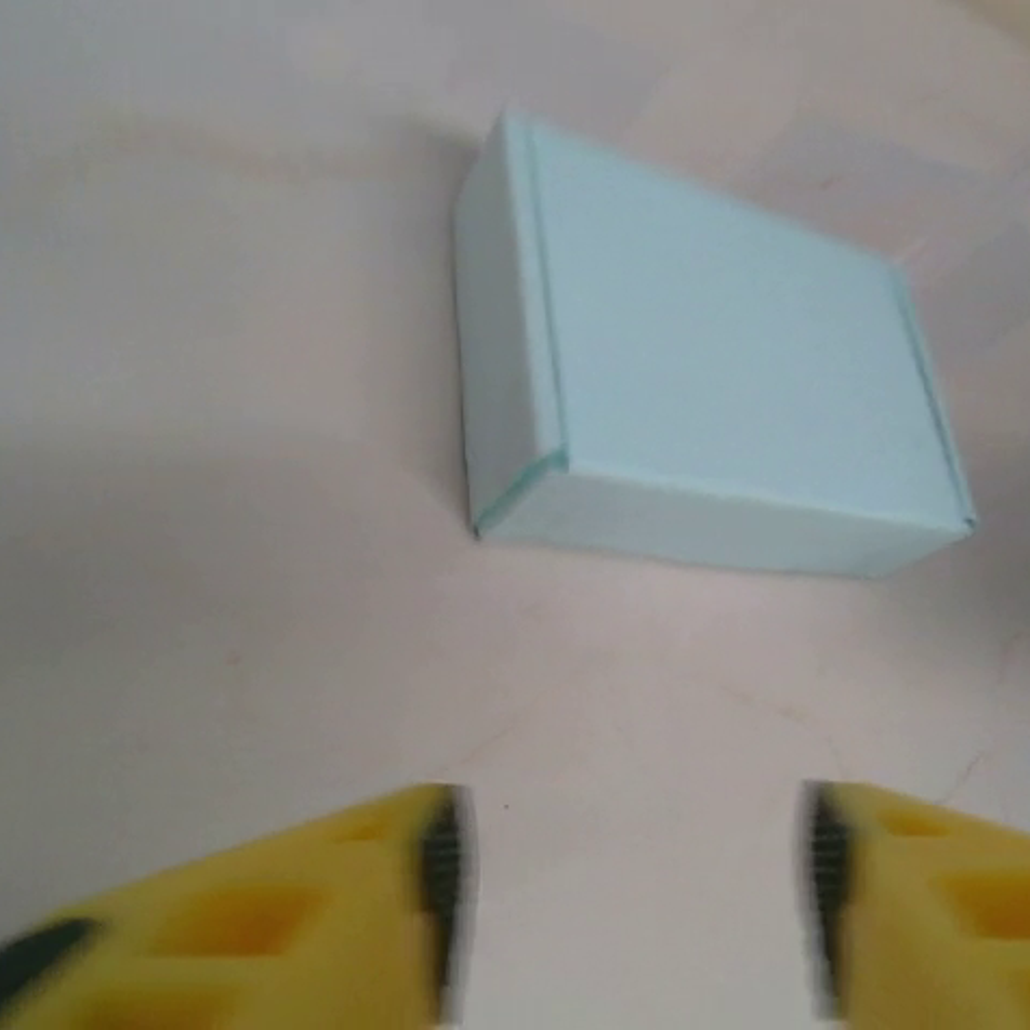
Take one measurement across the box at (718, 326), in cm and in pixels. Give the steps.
Actual size ≈ 11.0 cm
Edge pixels: (690, 560), (734, 199)
Apparent size = √((734 - 690)² + (560 - 199)²) = 364 px
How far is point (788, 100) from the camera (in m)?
0.389
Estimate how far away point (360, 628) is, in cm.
18.6
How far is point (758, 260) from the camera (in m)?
0.252
